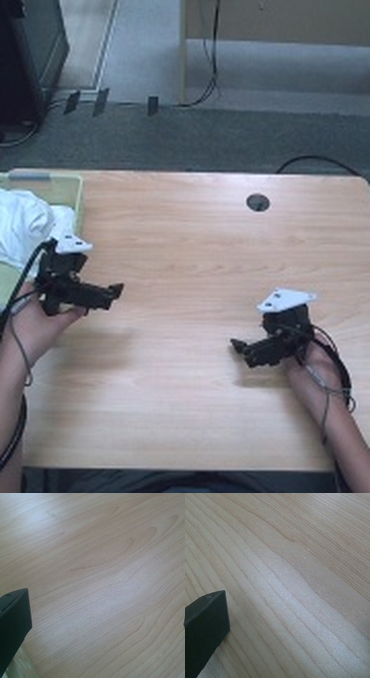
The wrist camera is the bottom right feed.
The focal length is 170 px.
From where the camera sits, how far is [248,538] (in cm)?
12.9

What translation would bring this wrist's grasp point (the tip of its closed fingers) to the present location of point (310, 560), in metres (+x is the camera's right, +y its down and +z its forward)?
(0.002, -0.024, 0.004)

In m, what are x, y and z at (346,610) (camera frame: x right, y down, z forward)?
(0.041, 0.015, 0.096)

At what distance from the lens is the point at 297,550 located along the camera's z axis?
11.9 cm

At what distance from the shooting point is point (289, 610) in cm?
10.0

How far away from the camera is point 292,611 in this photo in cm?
10.0

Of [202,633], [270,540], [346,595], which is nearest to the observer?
[202,633]

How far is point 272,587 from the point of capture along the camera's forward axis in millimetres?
108

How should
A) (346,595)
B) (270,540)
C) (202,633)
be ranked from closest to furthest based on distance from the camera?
(202,633) → (346,595) → (270,540)

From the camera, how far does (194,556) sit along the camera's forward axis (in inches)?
4.94

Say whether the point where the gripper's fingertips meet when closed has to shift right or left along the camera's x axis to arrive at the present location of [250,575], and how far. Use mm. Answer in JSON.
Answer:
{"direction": "left", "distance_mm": 38}

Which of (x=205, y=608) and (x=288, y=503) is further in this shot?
(x=288, y=503)

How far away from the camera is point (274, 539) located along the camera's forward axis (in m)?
0.126

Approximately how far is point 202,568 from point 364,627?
0.363 feet

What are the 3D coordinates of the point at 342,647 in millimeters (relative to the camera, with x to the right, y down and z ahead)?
(35, 34, 87)

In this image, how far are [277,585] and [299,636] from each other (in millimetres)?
34

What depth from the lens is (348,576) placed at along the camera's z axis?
0.348ft

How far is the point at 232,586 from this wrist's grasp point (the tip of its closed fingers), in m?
0.050

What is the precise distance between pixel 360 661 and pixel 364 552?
0.073 meters

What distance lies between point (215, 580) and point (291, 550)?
55 mm

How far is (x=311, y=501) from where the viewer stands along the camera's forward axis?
14.2cm

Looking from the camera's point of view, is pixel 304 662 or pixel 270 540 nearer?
pixel 304 662

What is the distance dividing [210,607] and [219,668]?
3.9cm

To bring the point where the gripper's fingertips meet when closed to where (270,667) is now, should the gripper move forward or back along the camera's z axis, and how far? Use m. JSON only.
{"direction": "back", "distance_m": 0.023}

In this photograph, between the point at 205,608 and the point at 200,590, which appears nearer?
the point at 205,608

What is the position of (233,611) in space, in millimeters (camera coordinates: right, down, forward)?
(-26, 15, 104)
